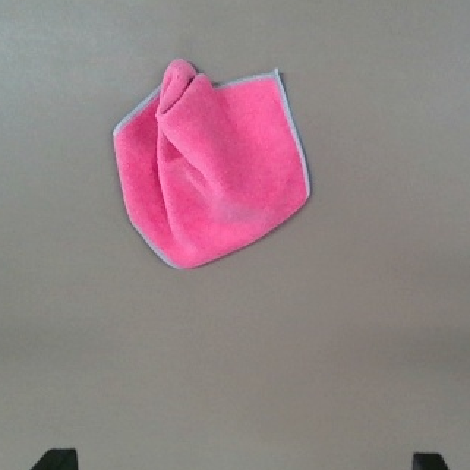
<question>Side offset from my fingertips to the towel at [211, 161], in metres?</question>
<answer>0.054 to the left</answer>
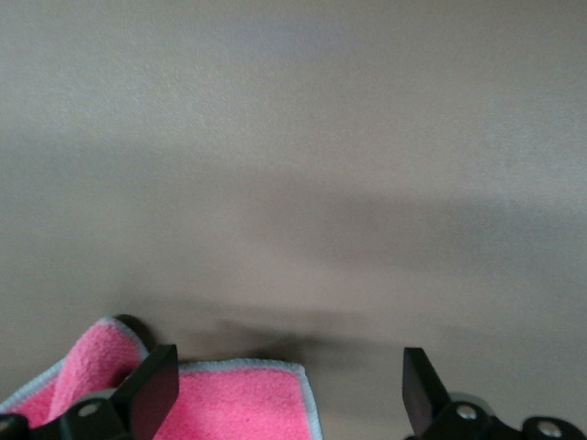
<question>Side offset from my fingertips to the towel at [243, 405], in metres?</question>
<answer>0.026 to the left</answer>
